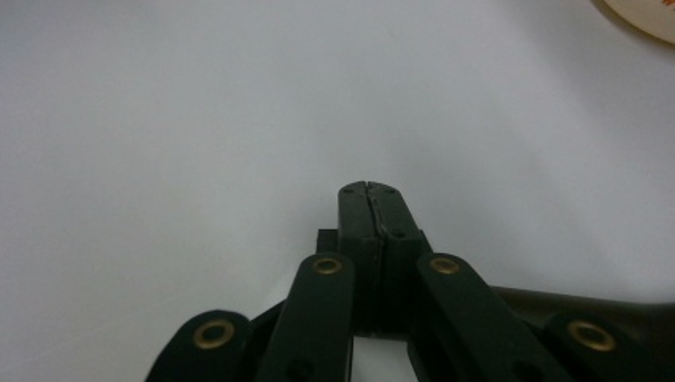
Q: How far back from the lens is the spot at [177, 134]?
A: 13.5 centimeters.
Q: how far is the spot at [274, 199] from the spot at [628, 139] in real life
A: 13.8 centimeters.
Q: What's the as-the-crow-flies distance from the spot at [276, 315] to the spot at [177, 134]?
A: 9.7 centimeters.
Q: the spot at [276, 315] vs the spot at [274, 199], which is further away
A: The spot at [274, 199].
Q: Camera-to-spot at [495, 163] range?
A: 13.1 centimeters.
